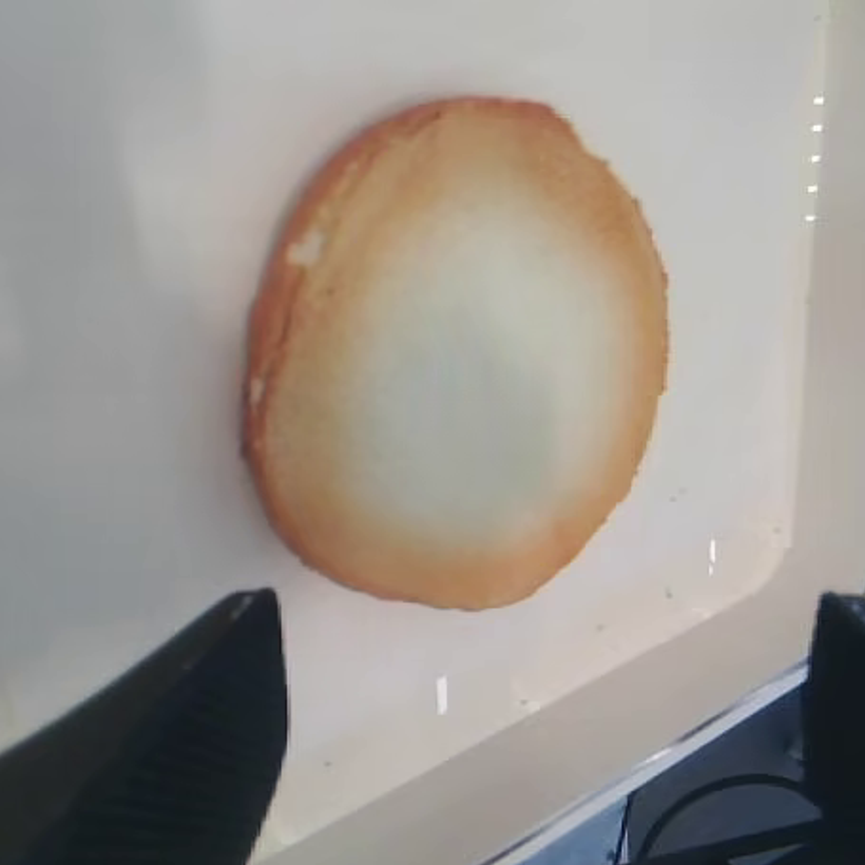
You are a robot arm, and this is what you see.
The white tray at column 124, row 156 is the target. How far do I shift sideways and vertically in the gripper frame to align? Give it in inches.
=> 2.5 inches left; 2.2 inches up.
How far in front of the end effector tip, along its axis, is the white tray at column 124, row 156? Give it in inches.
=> 1.7 inches.
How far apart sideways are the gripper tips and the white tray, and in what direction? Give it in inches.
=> 2.5 inches left.
